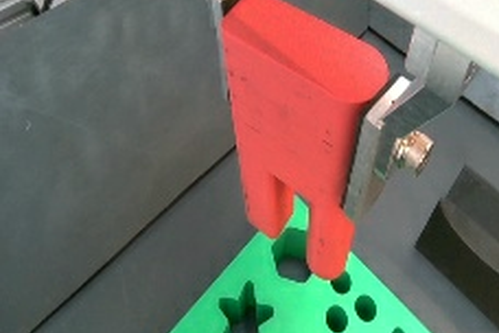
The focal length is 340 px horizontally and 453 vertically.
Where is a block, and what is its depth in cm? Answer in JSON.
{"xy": [303, 88], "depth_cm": 12.2}
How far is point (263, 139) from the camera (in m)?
0.15
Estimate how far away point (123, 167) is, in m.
0.42
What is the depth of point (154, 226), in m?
0.45
